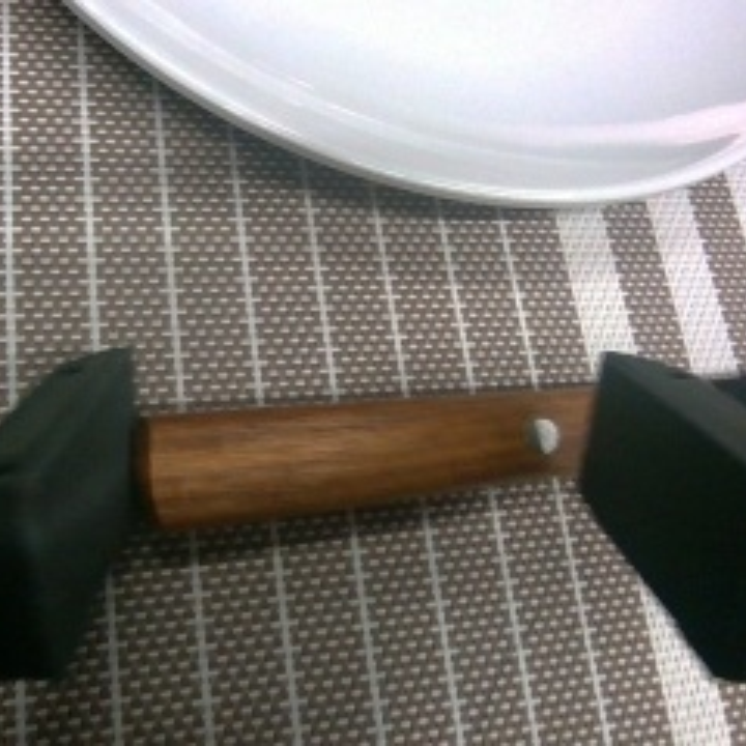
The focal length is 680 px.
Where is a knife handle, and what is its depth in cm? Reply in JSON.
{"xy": [259, 464], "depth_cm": 9.7}
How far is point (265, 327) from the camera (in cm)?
11.5
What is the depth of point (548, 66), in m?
0.14
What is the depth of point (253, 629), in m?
0.10
